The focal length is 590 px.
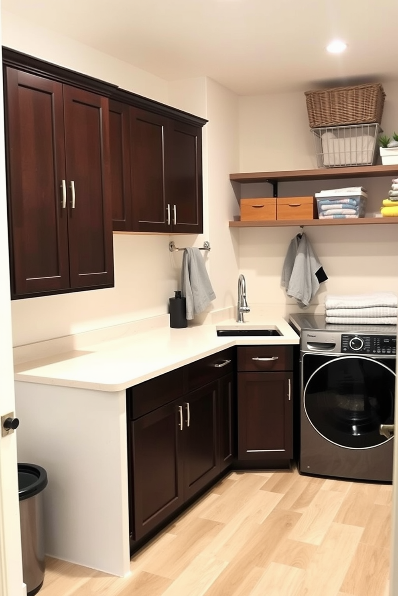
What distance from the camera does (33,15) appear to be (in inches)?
108

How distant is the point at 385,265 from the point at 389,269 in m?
0.04

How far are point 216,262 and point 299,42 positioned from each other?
57.8 inches

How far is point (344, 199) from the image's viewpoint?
383cm

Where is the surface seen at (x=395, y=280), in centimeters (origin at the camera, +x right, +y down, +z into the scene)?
(133, -12, 402)

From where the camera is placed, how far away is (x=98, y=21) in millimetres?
2820

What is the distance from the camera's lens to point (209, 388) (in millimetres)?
3213

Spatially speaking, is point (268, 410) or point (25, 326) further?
point (268, 410)

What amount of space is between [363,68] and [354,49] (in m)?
0.38

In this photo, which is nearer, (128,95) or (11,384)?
(11,384)

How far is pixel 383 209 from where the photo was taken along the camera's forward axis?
374cm

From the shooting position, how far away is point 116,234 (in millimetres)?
3416

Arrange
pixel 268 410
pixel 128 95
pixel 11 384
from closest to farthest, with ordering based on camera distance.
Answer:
pixel 11 384 → pixel 128 95 → pixel 268 410

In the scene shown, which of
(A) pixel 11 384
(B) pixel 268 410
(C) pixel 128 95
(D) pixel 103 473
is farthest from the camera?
(B) pixel 268 410

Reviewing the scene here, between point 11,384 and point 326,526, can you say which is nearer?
point 11,384

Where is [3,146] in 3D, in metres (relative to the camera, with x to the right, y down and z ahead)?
(-0.63, -0.49, 1.92)

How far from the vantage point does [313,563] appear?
102 inches

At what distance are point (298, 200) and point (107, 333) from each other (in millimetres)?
1565

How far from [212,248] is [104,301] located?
916 millimetres

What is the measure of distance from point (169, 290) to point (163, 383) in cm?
126

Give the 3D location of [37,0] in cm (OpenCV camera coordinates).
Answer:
(-70, -129, 258)

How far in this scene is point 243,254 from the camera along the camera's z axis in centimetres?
439

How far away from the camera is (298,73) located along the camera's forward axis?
3682 mm
